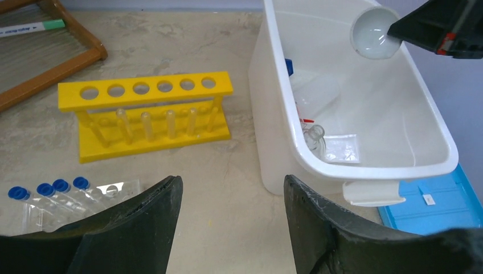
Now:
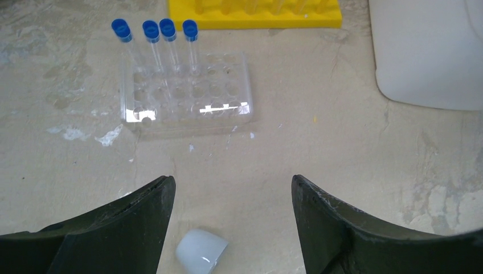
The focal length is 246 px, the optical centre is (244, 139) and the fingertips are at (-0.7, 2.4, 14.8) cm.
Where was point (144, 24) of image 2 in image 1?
[39, 186]
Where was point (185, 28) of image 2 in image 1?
[76, 182]
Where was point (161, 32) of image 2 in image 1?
[55, 190]
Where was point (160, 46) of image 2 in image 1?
[57, 197]
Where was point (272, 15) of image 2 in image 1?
[169, 139]
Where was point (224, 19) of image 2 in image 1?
[128, 149]
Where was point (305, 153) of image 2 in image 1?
[201, 255]
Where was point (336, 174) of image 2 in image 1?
[230, 270]
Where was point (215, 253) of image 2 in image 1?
out of view
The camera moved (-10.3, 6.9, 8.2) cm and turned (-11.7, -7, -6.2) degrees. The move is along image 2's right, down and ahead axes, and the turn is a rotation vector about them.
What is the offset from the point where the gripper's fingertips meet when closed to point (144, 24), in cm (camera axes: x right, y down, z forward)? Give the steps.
Same point in image 1: (39, 186)
Lens distortion: small
Without the rotation = (39, 186) rotated by (11.7, 7, 6.2) degrees = (86, 115)
Shift in y = 115 - 24 = 91 px
Pixels from centre = 115 - 139 = -24 px
Depth = (focal length * move down - pixels from centre * move ahead) / shift = (246 * 6.9 - (-24) * 8.2) / 91 = (1697.4 - (-196.8)) / 91 = 1894.2 / 91 = 20.8 cm
Right of the camera = (x - centre x) * depth / focal length = (144 - 244) * 20.8 / 246 = -8.5 cm
Down from the camera = (y - centre y) * depth / focal length = (24 - 139) * 20.8 / 246 = -9.7 cm
From the fingertips = (right, down, depth) - fingertips = (-8.5, -9.7, 20.8) - (-0.7, 2.4, 14.8) = (-7.8, -12.1, 6.0) cm
Between the fingers? no
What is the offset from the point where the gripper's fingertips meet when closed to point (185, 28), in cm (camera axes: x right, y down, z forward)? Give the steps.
Same point in image 1: (76, 182)
Lens distortion: small
Without the rotation = (76, 182) rotated by (11.7, 7, 6.2) degrees = (117, 115)
Shift in y = 115 - 28 = 87 px
Pixels from centre = 115 - 139 = -24 px
Depth = (focal length * move down - pixels from centre * move ahead) / shift = (246 * 6.9 - (-24) * 8.2) / 87 = (1697.4 - (-196.8)) / 87 = 1894.2 / 87 = 21.8 cm
Right of the camera = (x - centre x) * depth / focal length = (185 - 244) * 21.8 / 246 = -5.2 cm
Down from the camera = (y - centre y) * depth / focal length = (28 - 139) * 21.8 / 246 = -9.8 cm
From the fingertips = (right, down, depth) - fingertips = (-5.2, -9.8, 21.8) - (-0.7, 2.4, 14.8) = (-4.5, -12.2, 7.0) cm
Between the fingers? no
